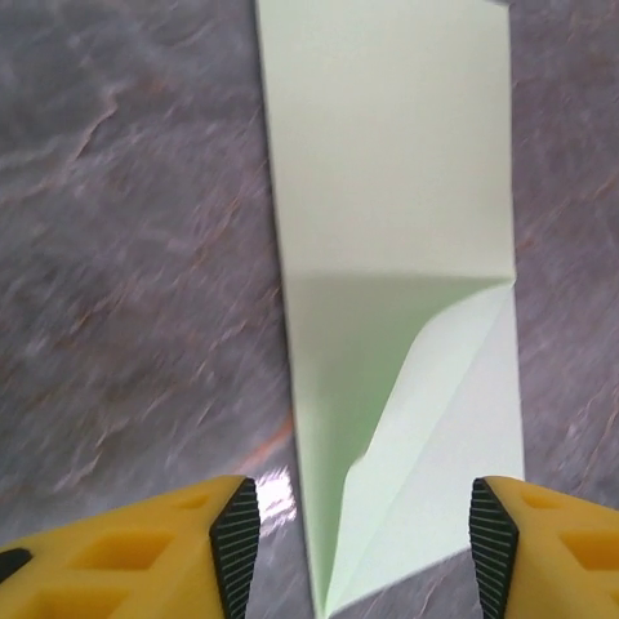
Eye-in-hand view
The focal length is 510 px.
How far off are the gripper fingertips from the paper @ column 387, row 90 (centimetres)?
I estimate 12.5 cm.
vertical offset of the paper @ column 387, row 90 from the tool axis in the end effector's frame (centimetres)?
Go 6.5 cm up.
